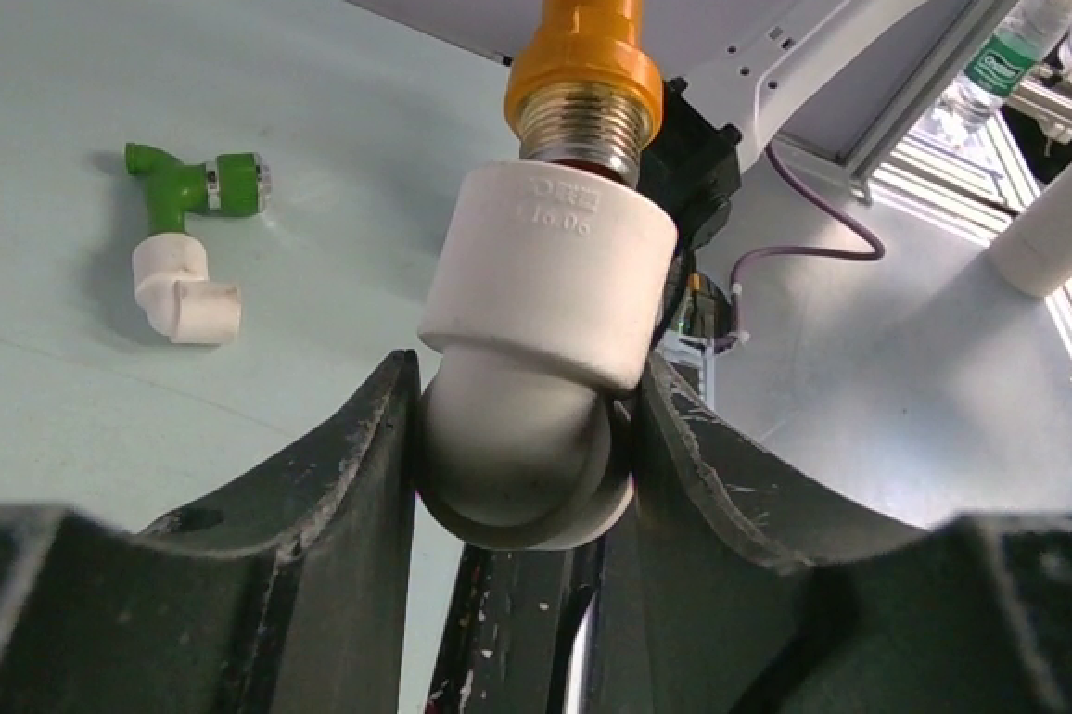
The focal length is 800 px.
1. Pushing the white elbow fitting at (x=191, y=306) from its right side in the image, would it travel toward the middle or the edge of the photo?
the edge
2. After a quarter turn to the right, which edge would the white elbow fitting be closer to, the top or bottom?
top
